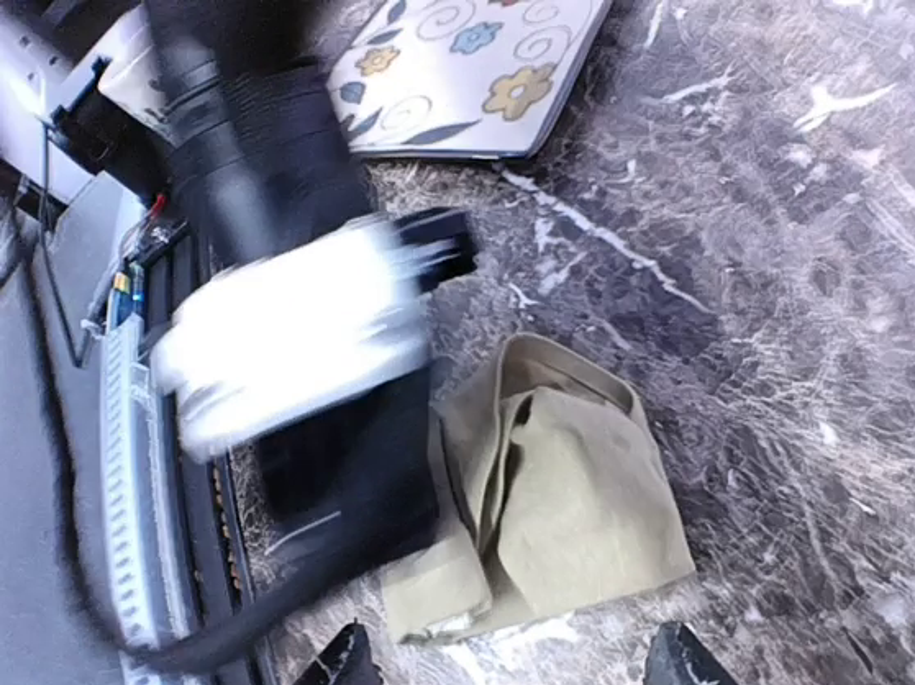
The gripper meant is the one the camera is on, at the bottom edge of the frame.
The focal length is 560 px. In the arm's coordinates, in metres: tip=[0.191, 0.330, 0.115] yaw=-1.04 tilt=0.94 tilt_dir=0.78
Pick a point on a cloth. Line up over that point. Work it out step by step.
Cloth: pixel (559, 512)
Spot straight below the gripper: (609, 660)
Error right in the picture ≈ -0.011 m
Error up in the picture ≈ 0.052 m
Picture right, in the arm's axes = (cos(yaw), sin(yaw)) = (cos(-1.04), sin(-1.04)) = (0.506, -0.862)
Picture up, in the arm's axes = (-sin(yaw), cos(yaw)) = (0.862, 0.506)
Move = error right × picture right + error up × picture up = -0.011 × (0.506, -0.862) + 0.052 × (0.862, 0.506) = (0.039, 0.036) m
New position = tip + move = (0.191, 0.330) + (0.039, 0.036) = (0.230, 0.366) m
Length of the move = √(0.039² + 0.036²) = 0.053 m
Lined up before the move (within 0.02 m)? 0.053 ≥ 0.02, so no
